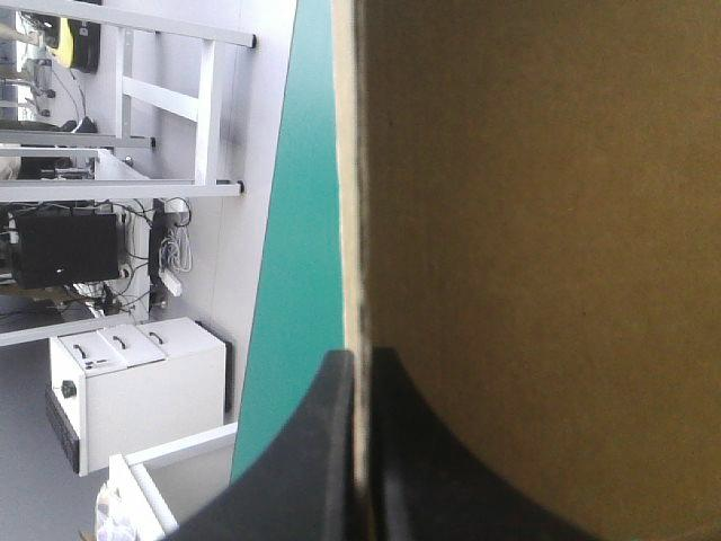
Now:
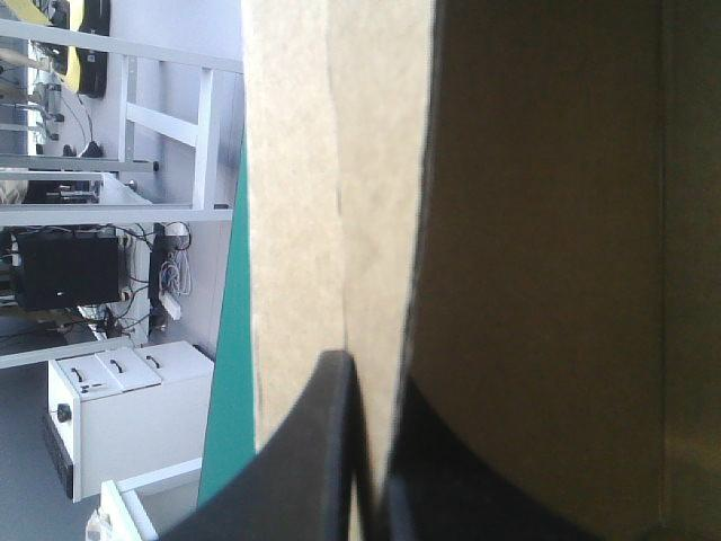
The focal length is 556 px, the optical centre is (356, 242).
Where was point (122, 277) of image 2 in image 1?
[121, 254]
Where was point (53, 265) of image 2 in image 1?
[51, 242]
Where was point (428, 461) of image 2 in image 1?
on the gripper
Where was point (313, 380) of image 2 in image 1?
on the gripper
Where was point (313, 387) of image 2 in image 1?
on the gripper
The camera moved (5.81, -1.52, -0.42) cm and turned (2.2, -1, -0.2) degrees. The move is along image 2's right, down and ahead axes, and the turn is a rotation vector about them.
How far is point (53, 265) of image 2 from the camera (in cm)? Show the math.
Match in image 1: (51, 242)
Lens distortion: small
Without the rotation = (51, 242) rotated by (-2.2, 1, 0.2) degrees = (63, 262)
Shift in x = 63 − 53 = 10 px
Pixels from centre = 63 − 356 = -293 px
Depth = (focal length × move right − pixels from centre × move ahead) / shift = (556 × 5.81 − (-293) × (-0.42)) / 10 = (3230.36 − 123.06) / 10 = 3107.3 / 10 = 310.7 cm
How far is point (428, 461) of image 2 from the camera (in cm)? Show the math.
Match in image 1: it moves with the camera, so can't triangulate
Estimated depth ≈ 7.5 cm
